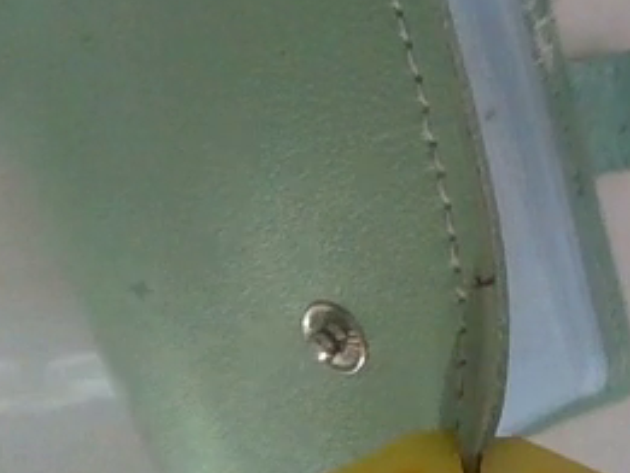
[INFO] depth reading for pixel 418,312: 11 centimeters
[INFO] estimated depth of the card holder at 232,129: 12 centimeters
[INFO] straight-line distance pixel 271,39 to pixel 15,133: 4 centimeters
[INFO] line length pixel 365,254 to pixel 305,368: 2 centimeters
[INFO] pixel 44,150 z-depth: 14 centimeters
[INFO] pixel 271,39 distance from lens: 12 centimeters
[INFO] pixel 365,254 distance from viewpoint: 12 centimeters
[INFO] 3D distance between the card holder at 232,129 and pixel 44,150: 3 centimeters
